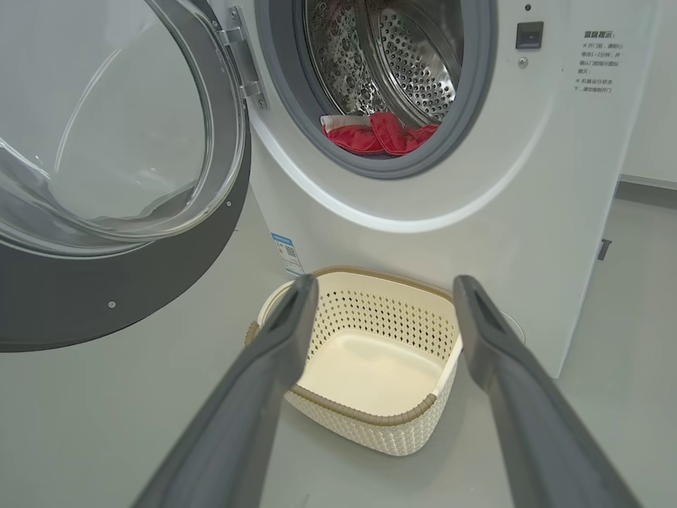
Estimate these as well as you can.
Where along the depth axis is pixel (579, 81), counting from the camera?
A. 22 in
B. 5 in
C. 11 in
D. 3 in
C
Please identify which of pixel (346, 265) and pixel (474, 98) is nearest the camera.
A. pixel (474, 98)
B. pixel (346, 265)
A
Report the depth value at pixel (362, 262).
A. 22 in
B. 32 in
A
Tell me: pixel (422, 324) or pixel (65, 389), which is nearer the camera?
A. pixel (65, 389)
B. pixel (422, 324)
B
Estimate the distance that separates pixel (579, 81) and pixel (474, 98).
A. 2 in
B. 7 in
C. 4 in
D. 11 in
C
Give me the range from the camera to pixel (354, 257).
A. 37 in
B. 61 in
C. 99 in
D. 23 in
D
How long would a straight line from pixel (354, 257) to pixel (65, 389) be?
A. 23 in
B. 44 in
A
